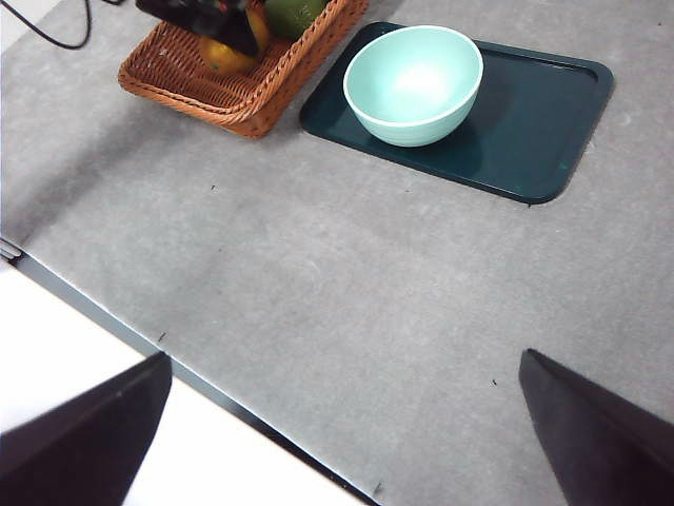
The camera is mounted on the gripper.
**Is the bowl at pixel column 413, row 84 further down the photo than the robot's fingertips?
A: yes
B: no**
B

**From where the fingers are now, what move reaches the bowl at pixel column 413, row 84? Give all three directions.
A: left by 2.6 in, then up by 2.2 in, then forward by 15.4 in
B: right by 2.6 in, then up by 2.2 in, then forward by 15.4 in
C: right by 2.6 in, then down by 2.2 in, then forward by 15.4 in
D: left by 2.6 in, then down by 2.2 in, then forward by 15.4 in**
B

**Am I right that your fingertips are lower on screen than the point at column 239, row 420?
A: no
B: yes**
A

